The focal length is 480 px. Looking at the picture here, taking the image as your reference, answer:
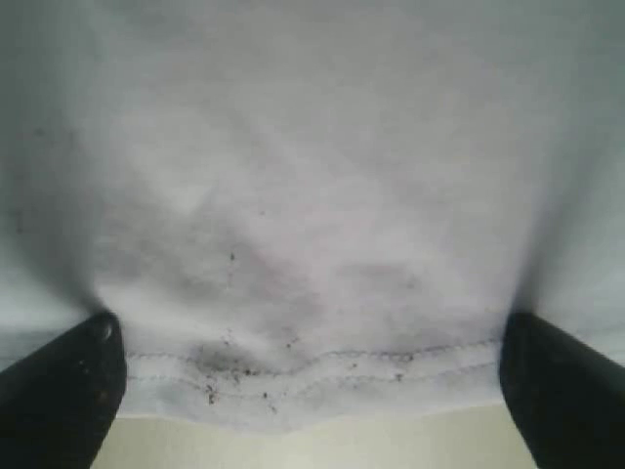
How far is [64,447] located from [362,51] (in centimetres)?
9.7

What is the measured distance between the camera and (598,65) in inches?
3.68

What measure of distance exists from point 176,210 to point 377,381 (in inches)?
2.60

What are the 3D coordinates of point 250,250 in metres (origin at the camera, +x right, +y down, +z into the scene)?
(-0.014, 0.008, 0.111)

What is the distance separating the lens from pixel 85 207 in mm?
110

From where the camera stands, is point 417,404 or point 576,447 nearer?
point 576,447

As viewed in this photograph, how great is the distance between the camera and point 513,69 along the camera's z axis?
0.312 feet

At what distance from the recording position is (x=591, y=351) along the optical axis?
0.096 meters

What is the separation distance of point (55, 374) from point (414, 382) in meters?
0.082

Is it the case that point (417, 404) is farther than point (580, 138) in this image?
Yes

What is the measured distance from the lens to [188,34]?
9.5 centimetres

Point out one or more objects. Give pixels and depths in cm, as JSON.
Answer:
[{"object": "stitched hem", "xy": [313, 376], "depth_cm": 12.4}]

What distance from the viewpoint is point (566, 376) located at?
0.309 feet

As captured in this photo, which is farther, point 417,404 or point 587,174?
point 417,404

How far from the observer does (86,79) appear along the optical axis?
98 mm

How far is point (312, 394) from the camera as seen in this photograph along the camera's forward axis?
0.124 m

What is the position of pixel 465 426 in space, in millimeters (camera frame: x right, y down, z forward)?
(42, 57, 132)

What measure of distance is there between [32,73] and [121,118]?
0.018m
